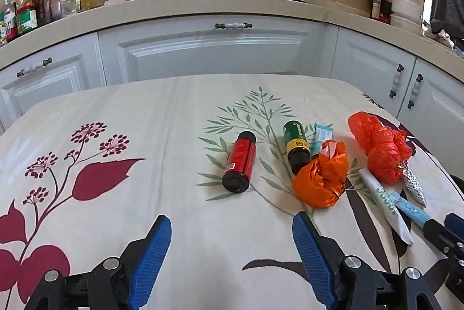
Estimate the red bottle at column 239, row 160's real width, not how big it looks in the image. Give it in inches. 0.9 inches or so.
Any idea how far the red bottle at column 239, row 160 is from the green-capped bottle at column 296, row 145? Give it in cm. Looks like 6.2 centimetres.
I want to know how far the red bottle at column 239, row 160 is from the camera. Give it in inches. Roughly 7.5 inches from the viewpoint.
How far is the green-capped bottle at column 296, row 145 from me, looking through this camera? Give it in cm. 21.2 centimetres, roughly.
